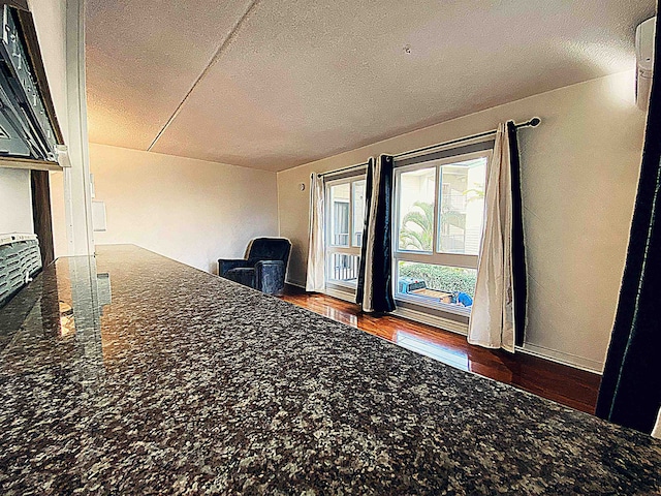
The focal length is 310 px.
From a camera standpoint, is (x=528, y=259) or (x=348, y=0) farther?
(x=528, y=259)

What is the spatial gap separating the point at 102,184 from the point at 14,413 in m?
4.97

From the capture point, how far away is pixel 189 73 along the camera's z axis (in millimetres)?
2254

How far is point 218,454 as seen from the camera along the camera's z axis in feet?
0.80

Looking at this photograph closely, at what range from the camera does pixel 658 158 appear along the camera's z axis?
90 cm

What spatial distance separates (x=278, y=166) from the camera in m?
5.68

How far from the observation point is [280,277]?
5.23 metres

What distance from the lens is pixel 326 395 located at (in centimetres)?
35

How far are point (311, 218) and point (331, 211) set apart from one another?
35 centimetres

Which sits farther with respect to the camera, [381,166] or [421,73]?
[381,166]

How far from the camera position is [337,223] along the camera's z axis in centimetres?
518

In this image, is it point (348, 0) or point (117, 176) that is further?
point (117, 176)

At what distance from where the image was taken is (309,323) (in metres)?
0.60

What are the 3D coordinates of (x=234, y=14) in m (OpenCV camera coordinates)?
(-0.50, -1.21, 1.63)

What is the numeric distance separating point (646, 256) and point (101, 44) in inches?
109

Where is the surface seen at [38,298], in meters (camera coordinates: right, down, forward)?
(-0.74, 0.13, 0.79)

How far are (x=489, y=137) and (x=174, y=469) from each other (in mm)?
3377

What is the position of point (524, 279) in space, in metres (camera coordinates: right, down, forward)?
(1.67, 0.27, 2.71)

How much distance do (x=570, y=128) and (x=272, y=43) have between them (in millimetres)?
2327

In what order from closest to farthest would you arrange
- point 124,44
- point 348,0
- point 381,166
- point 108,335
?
point 108,335 → point 348,0 → point 124,44 → point 381,166

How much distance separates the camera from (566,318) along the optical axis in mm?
2541

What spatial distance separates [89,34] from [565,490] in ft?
8.48

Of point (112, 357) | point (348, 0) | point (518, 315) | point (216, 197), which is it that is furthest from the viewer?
point (216, 197)
